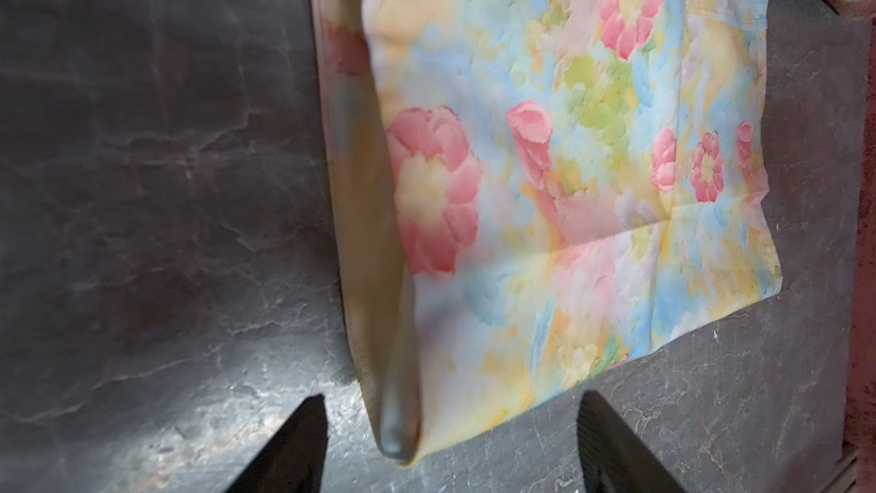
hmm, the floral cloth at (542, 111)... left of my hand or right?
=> That's right.
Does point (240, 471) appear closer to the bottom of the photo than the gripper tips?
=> Yes.
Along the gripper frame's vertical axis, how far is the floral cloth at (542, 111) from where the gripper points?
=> It's 44 millimeters up.
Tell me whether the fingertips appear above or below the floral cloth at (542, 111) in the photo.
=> The fingertips appear below the floral cloth at (542, 111) in the photo.
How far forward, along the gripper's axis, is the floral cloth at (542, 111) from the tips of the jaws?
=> Roughly 98 millimeters ahead of the tips.
